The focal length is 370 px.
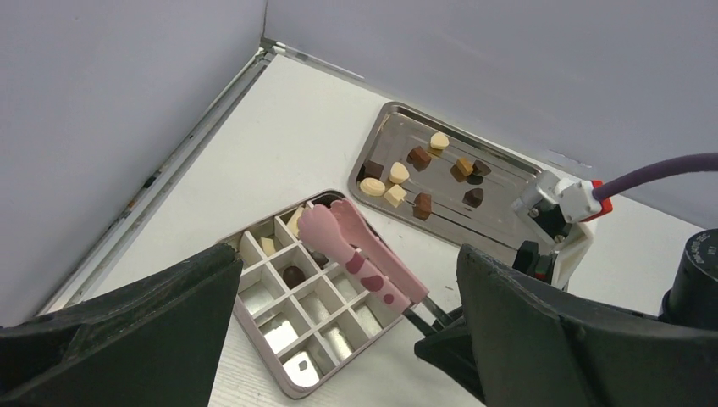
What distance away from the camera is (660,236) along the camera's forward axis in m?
0.70

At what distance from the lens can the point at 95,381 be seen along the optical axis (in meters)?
0.07

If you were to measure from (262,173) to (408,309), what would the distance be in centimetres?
31.4

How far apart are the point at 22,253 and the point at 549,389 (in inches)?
18.30

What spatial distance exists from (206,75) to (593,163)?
755mm

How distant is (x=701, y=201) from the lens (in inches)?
29.34

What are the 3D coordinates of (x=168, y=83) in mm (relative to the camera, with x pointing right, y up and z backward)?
(-251, 166, -485)

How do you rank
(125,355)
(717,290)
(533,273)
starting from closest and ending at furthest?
(125,355) → (717,290) → (533,273)

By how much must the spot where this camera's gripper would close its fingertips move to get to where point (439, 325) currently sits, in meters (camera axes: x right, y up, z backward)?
(0.079, -0.087, -0.176)

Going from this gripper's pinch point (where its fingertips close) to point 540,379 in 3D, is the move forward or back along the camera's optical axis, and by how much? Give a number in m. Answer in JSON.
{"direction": "back", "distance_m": 0.069}

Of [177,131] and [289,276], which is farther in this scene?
[177,131]

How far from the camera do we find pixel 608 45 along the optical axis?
1.932ft

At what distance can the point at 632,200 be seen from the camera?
2.436 ft

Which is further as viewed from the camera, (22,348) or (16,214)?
(16,214)

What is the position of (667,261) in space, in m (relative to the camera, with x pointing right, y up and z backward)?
(0.568, -0.097, -0.662)

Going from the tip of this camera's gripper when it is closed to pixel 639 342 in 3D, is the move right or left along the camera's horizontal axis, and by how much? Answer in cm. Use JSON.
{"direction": "right", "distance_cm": 4.6}

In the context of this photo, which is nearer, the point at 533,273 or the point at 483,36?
the point at 533,273

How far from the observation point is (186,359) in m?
0.10

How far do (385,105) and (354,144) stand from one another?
0.12 meters

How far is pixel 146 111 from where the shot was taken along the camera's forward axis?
1.521 feet

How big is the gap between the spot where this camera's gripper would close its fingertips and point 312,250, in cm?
29.2

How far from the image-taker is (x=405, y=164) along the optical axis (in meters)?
0.62

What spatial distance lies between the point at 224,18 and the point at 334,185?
12.11 inches

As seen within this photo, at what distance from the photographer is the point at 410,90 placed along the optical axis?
733 millimetres

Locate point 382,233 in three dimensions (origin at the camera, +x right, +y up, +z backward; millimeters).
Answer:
(36, -36, -526)

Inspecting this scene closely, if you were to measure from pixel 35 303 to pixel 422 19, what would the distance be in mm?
679

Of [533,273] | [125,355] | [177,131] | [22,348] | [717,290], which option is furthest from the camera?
[177,131]
